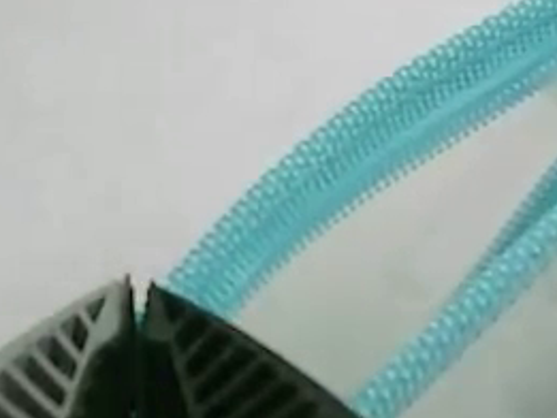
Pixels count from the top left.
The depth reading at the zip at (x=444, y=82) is 15 cm.
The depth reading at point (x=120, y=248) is 46 cm.
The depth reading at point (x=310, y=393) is 11 cm.
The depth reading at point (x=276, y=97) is 50 cm.
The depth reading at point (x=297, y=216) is 14 cm.
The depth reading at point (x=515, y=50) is 16 cm.
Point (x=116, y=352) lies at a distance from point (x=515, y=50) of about 8 cm.
